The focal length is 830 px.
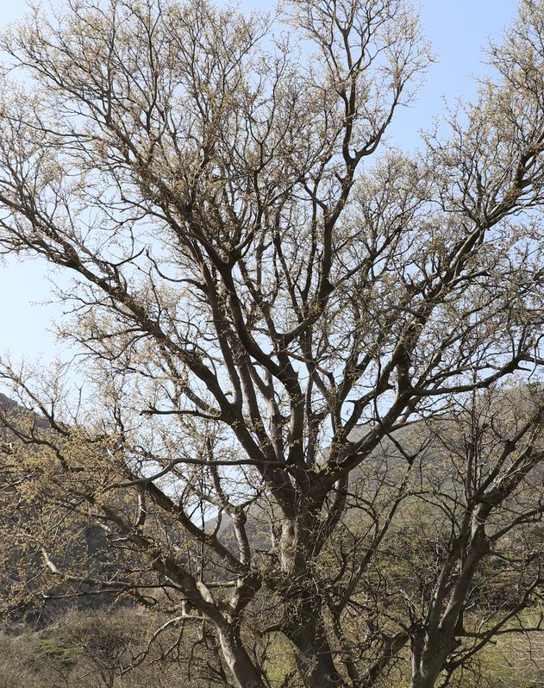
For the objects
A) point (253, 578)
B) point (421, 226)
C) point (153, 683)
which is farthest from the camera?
point (153, 683)

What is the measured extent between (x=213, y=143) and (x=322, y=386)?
3650 mm

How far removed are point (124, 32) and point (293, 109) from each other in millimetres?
2605

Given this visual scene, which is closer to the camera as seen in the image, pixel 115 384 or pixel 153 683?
pixel 115 384

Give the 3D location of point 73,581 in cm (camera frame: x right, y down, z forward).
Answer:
(-280, 337, 1178)

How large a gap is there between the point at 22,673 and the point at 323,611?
42.3 metres

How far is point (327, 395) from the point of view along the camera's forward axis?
1178 cm

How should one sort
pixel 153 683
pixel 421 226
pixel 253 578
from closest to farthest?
pixel 253 578 → pixel 421 226 → pixel 153 683

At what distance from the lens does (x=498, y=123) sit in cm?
1214

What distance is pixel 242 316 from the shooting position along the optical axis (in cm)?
1180

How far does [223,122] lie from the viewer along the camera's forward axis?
12.0m

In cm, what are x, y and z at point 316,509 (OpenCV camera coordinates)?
(64, 236, 1171)

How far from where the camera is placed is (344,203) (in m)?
12.6

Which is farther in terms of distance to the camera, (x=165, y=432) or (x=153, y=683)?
(x=153, y=683)

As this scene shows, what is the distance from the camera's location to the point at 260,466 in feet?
39.6

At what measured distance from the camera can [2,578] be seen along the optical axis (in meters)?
11.6

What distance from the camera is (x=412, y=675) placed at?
1162 centimetres

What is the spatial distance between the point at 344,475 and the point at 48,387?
4.38 m

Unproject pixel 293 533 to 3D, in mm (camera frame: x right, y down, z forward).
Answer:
(310, 2716, 11749)

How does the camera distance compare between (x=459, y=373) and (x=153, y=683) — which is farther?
(x=153, y=683)

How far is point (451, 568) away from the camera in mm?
11844

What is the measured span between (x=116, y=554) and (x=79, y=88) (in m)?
6.85

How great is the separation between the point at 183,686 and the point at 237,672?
2309 cm
